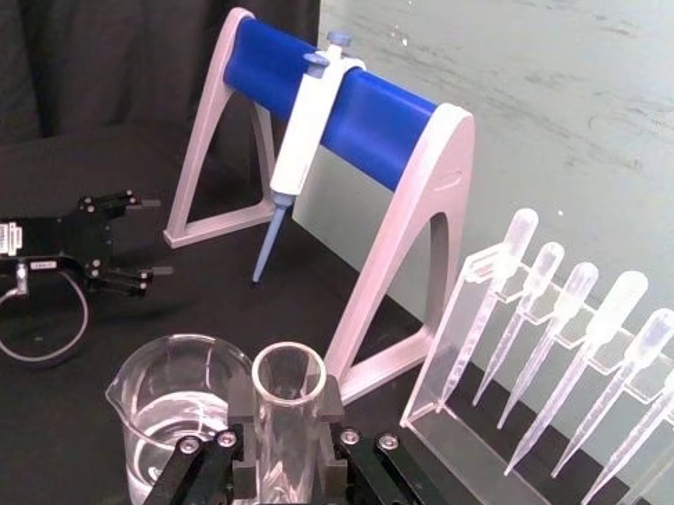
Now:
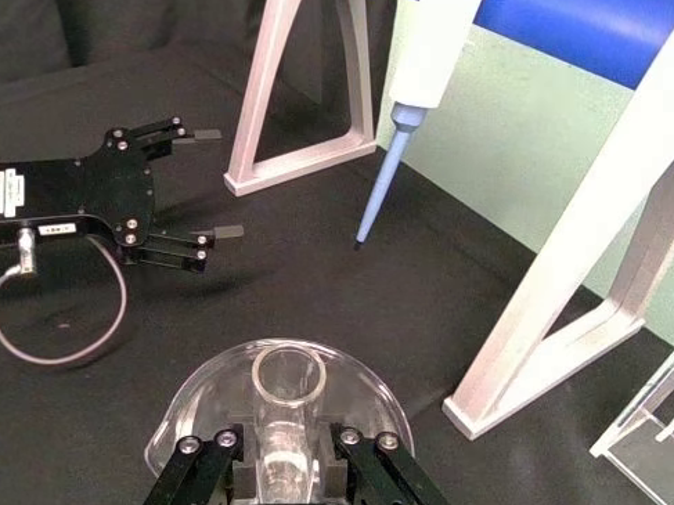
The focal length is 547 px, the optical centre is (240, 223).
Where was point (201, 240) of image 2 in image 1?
[143, 275]
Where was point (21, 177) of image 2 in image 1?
[19, 229]
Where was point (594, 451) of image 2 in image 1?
[402, 423]
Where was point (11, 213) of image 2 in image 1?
[13, 253]
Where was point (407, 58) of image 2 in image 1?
[279, 163]
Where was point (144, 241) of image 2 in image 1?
[104, 275]
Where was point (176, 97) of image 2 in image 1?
[129, 166]
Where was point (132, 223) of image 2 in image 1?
[96, 262]
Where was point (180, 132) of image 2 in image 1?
[131, 200]
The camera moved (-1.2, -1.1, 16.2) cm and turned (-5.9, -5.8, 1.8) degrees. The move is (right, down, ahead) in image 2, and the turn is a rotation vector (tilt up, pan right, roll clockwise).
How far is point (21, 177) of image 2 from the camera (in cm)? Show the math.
Match in image 1: (19, 229)
Lens distortion: small
With the camera's turn undone = (19, 229) rotated by (5.9, 5.8, -1.8) degrees = (80, 179)
Parallax in x = 80 - 21 = 59 px
Pixels from centre = 80 - 240 = -160 px
Depth = (focal length * move right - pixels from centre * move ahead) / parallax = (547 * (-1.2) - (-160) * 16.2) / 59 = (-656.4 - (-2592)) / 59 = 1935.6 / 59 = 32.8 cm
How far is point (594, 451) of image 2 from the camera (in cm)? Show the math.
Match in image 1: (402, 423)
Lens distortion: small
With the camera's turn undone = (402, 423) rotated by (5.9, 5.8, -1.8) degrees = (464, 361)
Parallax in x = 464 - 594 = -130 px
Pixels from centre = 464 - 240 = 224 px
Depth = (focal length * move right - pixels from centre * move ahead) / parallax = (547 * (-1.2) - 224 * 16.2) / (-130) = (-656.4 - 3628.8) / (-130) = -4285.2 / (-130) = 33.0 cm
